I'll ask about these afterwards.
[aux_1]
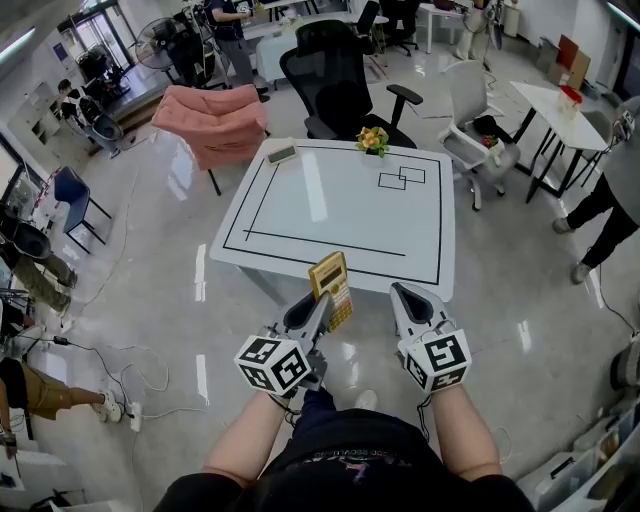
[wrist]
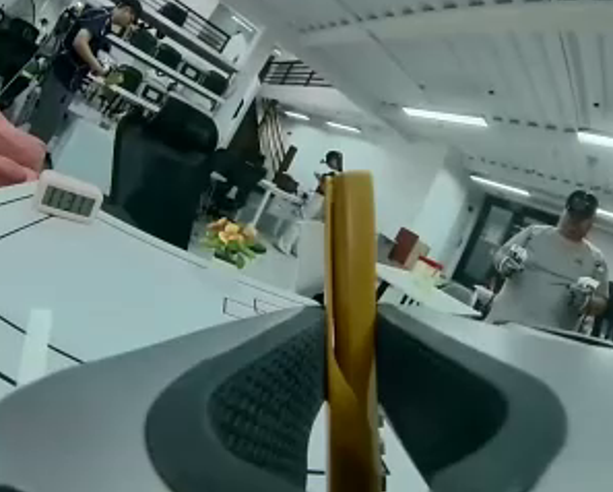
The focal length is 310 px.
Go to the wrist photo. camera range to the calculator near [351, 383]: 0.11 m
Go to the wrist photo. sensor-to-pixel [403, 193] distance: 4.71 m
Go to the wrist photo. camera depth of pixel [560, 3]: 1.23 m
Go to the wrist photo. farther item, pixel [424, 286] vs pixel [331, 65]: pixel [331, 65]
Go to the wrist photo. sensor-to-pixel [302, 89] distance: 4.61 m
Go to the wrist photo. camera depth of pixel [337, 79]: 4.07 m
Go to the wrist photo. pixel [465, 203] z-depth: 4.74 m
